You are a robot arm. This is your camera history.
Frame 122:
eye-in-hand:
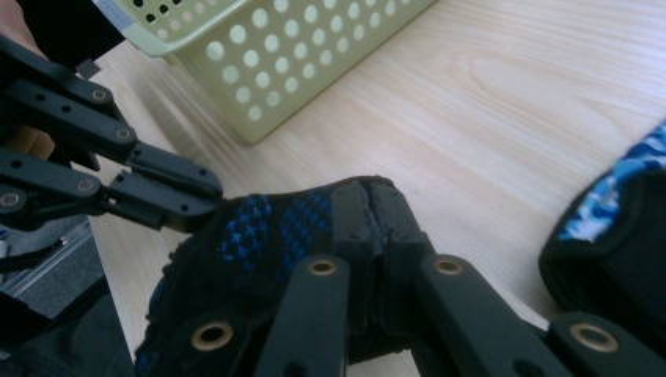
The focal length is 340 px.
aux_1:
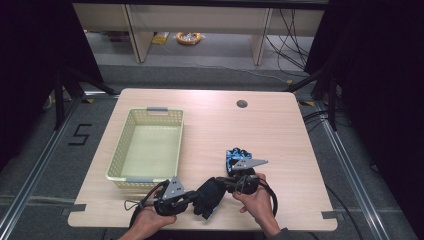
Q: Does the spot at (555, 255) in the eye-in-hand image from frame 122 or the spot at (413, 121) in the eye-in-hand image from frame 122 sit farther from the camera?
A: the spot at (413, 121) in the eye-in-hand image from frame 122
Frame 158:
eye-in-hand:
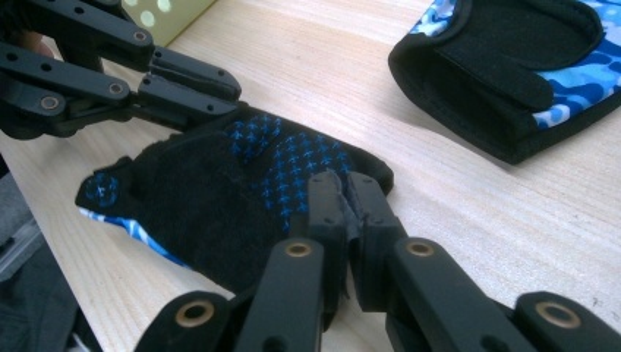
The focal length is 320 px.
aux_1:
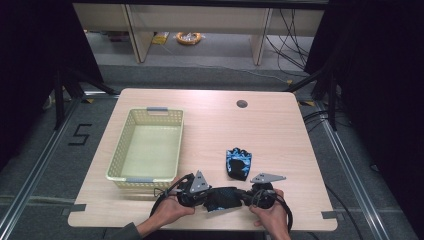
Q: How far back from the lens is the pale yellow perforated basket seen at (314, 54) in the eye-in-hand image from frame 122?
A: 0.218 meters
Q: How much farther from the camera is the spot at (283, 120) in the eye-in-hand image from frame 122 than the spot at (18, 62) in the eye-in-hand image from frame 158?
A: 0.121 meters
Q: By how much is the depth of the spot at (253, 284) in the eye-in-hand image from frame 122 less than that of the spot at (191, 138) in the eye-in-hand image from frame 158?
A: 0.025 meters
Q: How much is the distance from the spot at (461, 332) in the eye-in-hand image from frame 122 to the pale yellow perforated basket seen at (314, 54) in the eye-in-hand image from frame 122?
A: 0.200 meters
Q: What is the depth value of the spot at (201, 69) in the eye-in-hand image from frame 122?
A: 0.179 meters
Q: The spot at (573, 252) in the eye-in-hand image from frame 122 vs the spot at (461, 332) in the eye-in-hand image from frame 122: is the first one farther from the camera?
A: yes
